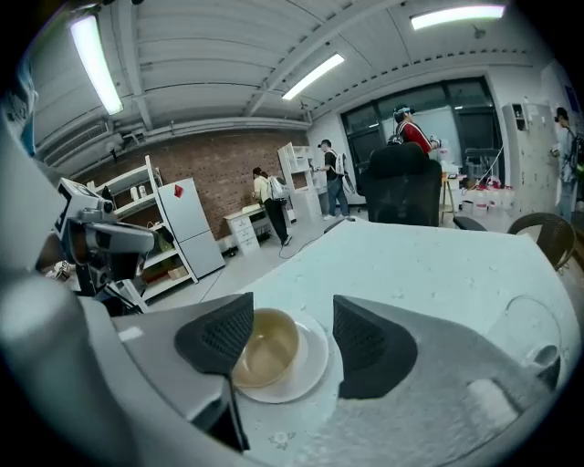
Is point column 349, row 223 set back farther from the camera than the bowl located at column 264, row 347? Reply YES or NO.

YES

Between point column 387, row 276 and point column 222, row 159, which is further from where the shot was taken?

point column 222, row 159

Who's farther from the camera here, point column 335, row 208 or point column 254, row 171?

point column 335, row 208

